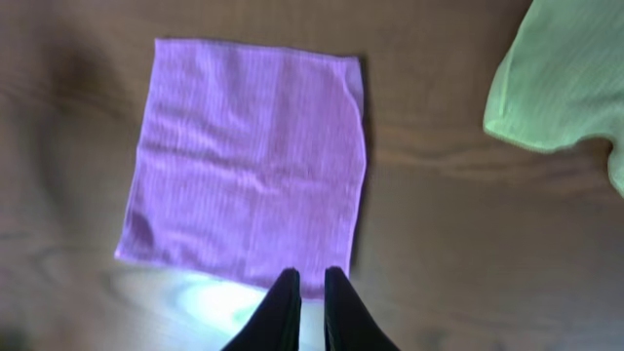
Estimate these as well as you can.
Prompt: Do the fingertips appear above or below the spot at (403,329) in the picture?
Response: Above.

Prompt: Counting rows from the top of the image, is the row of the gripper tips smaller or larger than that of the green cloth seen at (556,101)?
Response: Larger.

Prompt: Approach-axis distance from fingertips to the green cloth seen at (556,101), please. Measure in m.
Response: 0.252m.

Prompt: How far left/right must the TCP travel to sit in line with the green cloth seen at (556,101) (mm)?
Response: Right 251mm.

